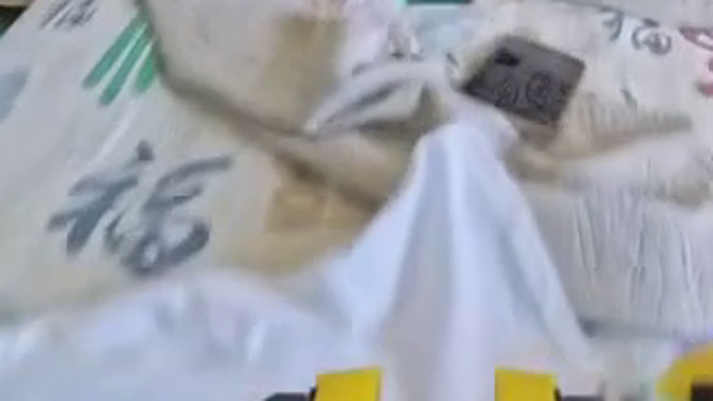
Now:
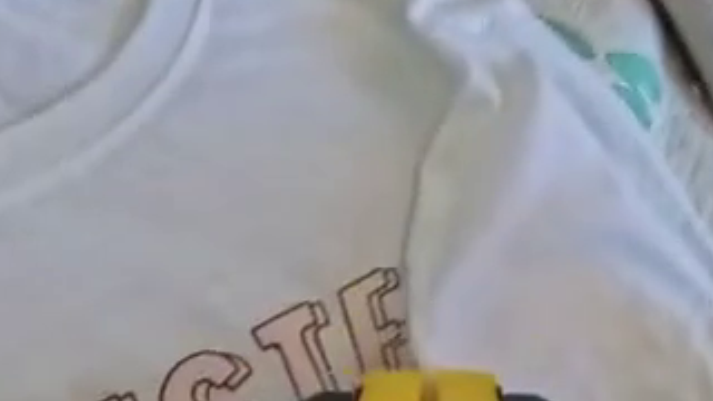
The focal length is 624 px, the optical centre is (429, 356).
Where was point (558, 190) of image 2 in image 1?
out of view
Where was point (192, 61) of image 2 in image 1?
out of view
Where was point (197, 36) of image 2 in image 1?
out of view
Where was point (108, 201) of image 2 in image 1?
out of view
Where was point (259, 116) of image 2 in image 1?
out of view
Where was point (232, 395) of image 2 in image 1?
out of view
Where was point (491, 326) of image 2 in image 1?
out of view
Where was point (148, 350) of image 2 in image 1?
out of view
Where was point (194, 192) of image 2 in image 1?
out of view
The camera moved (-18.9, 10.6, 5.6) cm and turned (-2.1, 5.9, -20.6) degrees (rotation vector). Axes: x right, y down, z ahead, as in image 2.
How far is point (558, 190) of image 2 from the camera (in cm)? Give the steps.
Same point in image 1: out of view, so can't triangulate
Depth by eye ≈ 27.6 cm
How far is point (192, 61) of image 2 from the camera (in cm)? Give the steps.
Same point in image 1: out of view, so can't triangulate
Depth by eye ≈ 21.7 cm
